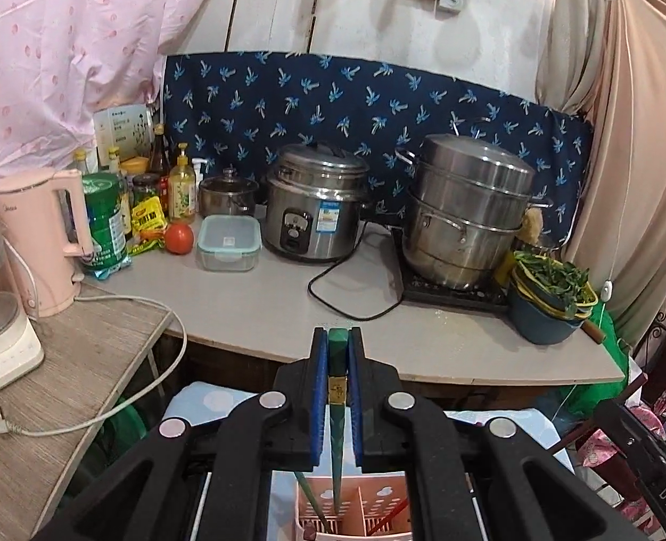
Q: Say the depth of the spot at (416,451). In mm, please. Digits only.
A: 63
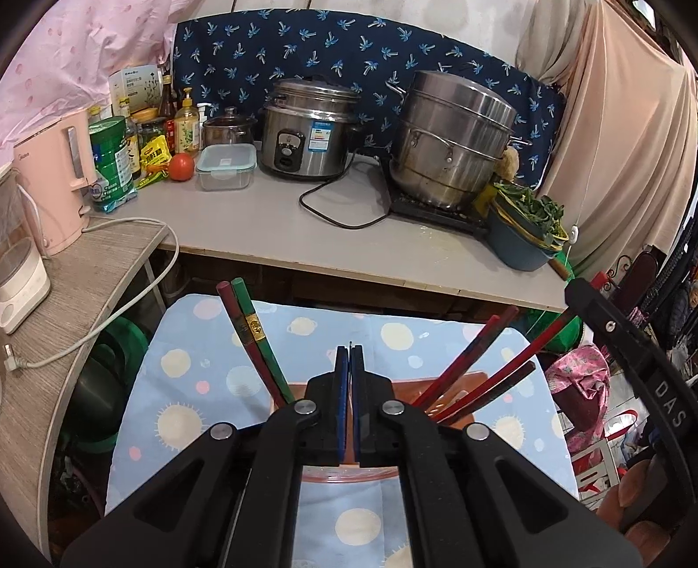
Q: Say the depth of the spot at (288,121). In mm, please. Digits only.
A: 545
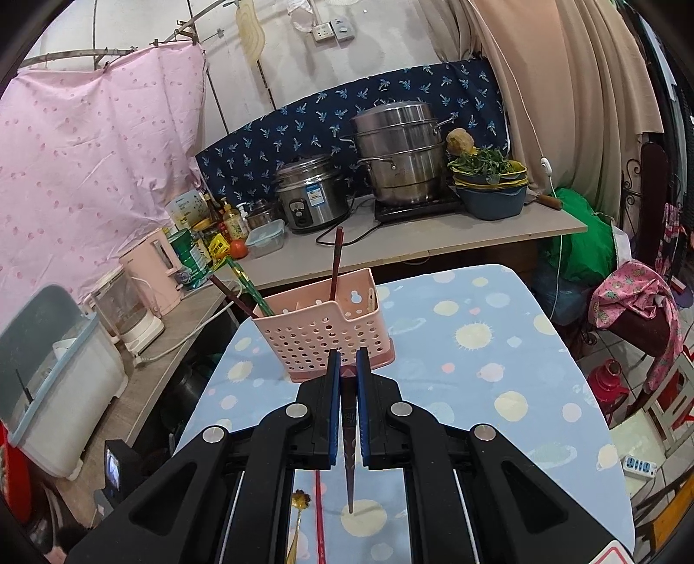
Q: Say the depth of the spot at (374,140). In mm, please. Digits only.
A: 704
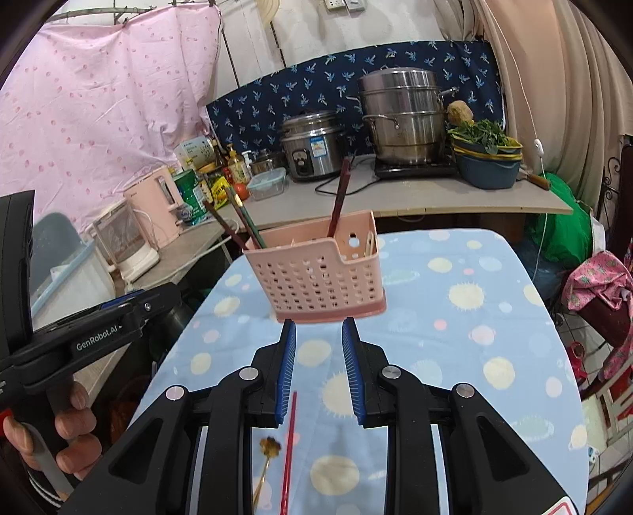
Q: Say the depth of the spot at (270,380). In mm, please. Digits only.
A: 77
